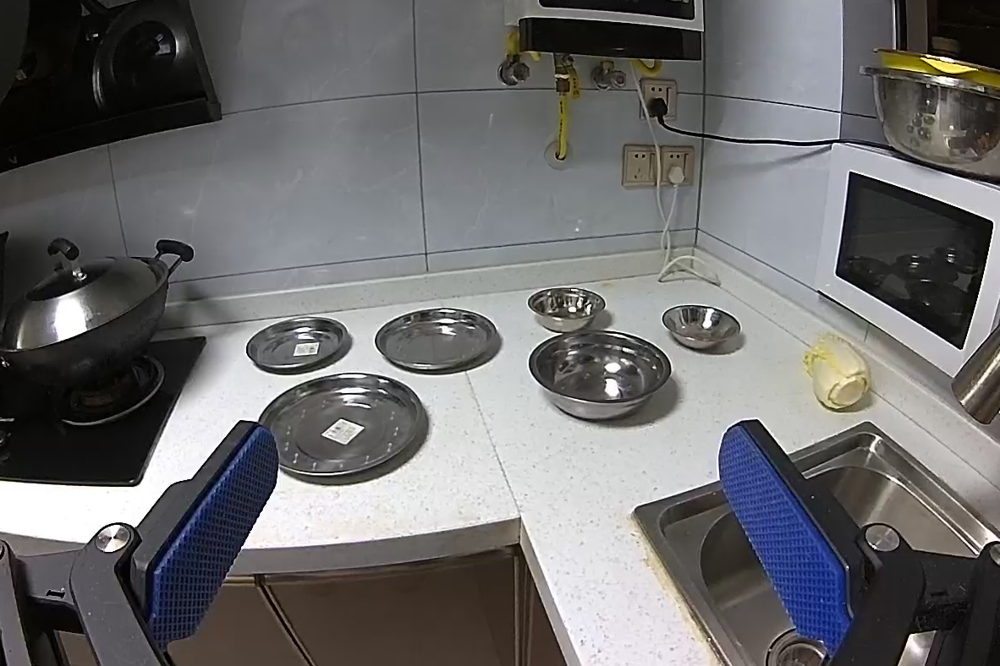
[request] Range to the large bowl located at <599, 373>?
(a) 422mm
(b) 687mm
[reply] b
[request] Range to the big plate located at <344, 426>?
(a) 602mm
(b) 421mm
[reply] a
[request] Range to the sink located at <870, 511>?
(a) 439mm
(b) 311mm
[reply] a
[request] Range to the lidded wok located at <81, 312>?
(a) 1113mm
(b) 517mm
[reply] b
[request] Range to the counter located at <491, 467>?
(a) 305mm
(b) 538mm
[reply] b
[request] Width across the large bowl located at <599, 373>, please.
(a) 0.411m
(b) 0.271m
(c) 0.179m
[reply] c
